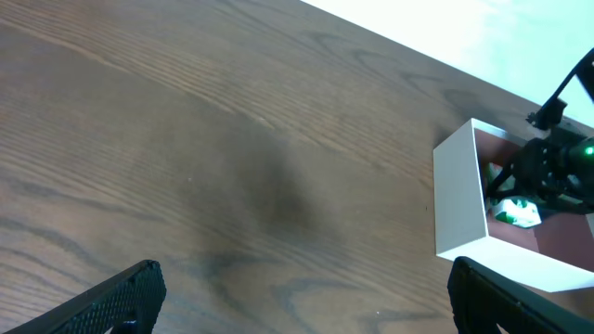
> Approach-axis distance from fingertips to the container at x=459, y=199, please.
27.9 cm.
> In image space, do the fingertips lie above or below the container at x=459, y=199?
Below.
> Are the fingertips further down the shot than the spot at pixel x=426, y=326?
No.
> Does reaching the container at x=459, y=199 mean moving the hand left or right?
Right.
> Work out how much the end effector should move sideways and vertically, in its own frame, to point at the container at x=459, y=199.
Right 21.8 cm, then down 14.7 cm.
